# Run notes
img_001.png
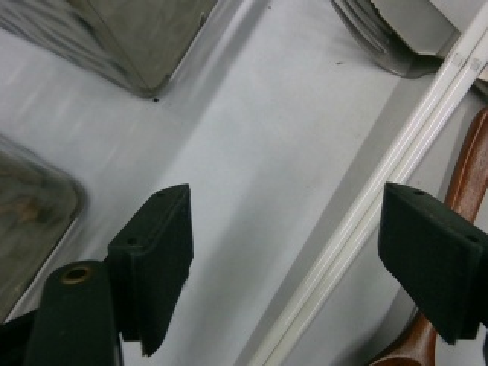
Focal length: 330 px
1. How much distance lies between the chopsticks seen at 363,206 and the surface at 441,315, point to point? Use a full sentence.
In the real scene, the chopsticks seen at 363,206 and the surface at 441,315 are separated by 2.9 in, point to point.
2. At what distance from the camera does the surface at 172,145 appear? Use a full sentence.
The surface at 172,145 is at a depth of 6.0 in.
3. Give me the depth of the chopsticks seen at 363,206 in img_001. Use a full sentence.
The chopsticks seen at 363,206 in img_001 appears at a camera distance of 5.7 in.
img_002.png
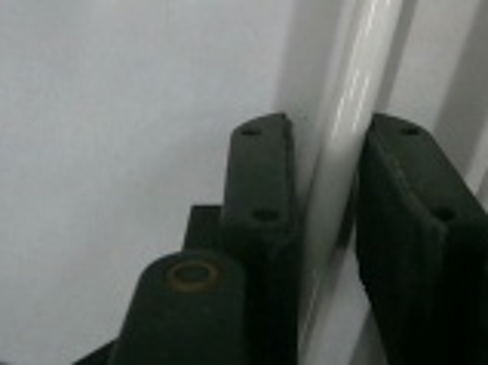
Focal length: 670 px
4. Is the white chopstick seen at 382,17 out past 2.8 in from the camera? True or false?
true
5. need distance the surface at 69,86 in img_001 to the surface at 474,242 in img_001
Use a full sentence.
Measured in 3D, the distance from the surface at 69,86 in img_001 to the surface at 474,242 in img_001 is 6.7 in.
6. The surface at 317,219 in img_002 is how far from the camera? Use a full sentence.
The surface at 317,219 in img_002 is at a depth of 3.7 in.
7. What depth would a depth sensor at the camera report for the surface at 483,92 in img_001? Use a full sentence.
Relative to the camera, the surface at 483,92 in img_001 sits at a depth of 5.8 in.
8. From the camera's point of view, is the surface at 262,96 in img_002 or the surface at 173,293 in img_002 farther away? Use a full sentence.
Between the surface at 173,293 in img_002 and the surface at 262,96 in img_002, the greater distance from the camera belongs to the surface at 262,96 in img_002.
